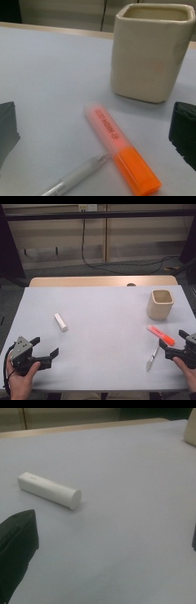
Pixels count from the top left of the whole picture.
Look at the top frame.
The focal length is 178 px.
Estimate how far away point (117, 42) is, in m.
0.20
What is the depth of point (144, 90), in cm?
22.3
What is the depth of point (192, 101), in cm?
24.1
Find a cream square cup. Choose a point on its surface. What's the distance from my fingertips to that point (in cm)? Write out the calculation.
Where the fingertips would meet: at (90, 111), depth ≈ 11.2 cm
Cream square cup: at (150, 51), depth ≈ 19.1 cm
Ahead = object depth - fingertip depth = 19.1 - 11.2 = 7.9 cm
Right of the fingertips ≈ 7.2 cm
Down from the fingertips ≈ -5.9 cm
Total distance = √(ahead² + right² + down²) = √(7.9² + 7.2² + (-5.9)²) = 12.2 cm
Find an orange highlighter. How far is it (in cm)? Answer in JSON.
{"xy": [122, 152], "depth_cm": 17.1}
